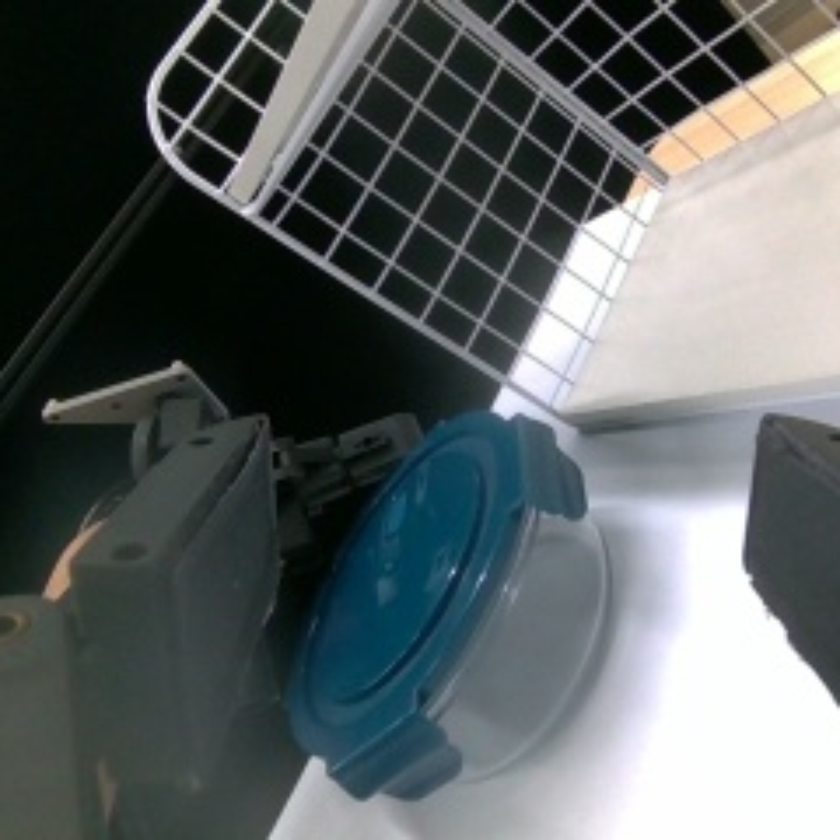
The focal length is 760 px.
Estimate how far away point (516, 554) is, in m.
0.257
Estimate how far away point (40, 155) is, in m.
1.133
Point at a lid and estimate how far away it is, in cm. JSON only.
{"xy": [425, 565], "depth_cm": 28.9}
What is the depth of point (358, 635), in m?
0.305
